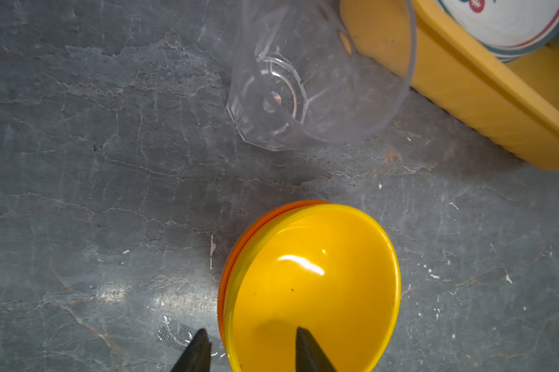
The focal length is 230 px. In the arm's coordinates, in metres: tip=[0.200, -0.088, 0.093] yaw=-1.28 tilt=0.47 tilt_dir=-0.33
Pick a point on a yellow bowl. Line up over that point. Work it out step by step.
Yellow bowl: pixel (312, 273)
Where the gripper would land: (218, 266)
Gap right in the image ≈ 0.068 m
Gap up in the image ≈ -0.004 m
Image right, in the arm's axes = (cos(yaw), sin(yaw)) = (cos(-1.28), sin(-1.28)) = (0.287, -0.958)
Image up, in the arm's axes = (-sin(yaw), cos(yaw)) = (0.958, 0.287)
Move = gap right * image right + gap up * image up = 0.068 * (0.287, -0.958) + (-0.004) * (0.958, 0.287) = (0.016, -0.066) m
New position = tip + move = (0.200, -0.088) + (0.016, -0.066) = (0.216, -0.154) m
Distance to move = sqrt(0.016^2 + (-0.066)^2) = 0.068 m
Lined up before the move (within 0.02 m)? 0.068 >= 0.02, so no
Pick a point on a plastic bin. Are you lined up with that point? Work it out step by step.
Plastic bin: pixel (520, 101)
Where the gripper would land: (218, 266)
Gap right in the image ≈ 0.204 m
Gap up in the image ≈ 0.113 m
Image right, in the arm's axes = (cos(yaw), sin(yaw)) = (cos(-1.28), sin(-1.28)) = (0.287, -0.958)
Image up, in the arm's axes = (-sin(yaw), cos(yaw)) = (0.958, 0.287)
Move = gap right * image right + gap up * image up = 0.204 * (0.287, -0.958) + 0.113 * (0.958, 0.287) = (0.167, -0.163) m
New position = tip + move = (0.200, -0.088) + (0.167, -0.163) = (0.367, -0.251) m
Distance to move = sqrt(0.167^2 + (-0.163)^2) = 0.233 m
Lined up (within 0.02 m)? 0.233 >= 0.02, so no
